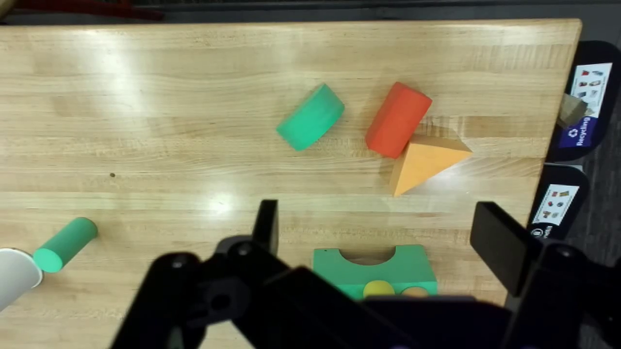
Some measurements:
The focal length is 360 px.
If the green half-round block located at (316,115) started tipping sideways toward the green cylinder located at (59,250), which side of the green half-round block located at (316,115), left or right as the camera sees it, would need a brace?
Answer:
left
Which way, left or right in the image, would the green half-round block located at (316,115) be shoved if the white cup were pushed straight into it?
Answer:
right
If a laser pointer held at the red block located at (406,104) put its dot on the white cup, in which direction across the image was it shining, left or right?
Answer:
left
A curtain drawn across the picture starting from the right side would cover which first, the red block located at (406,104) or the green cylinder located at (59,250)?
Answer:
the red block
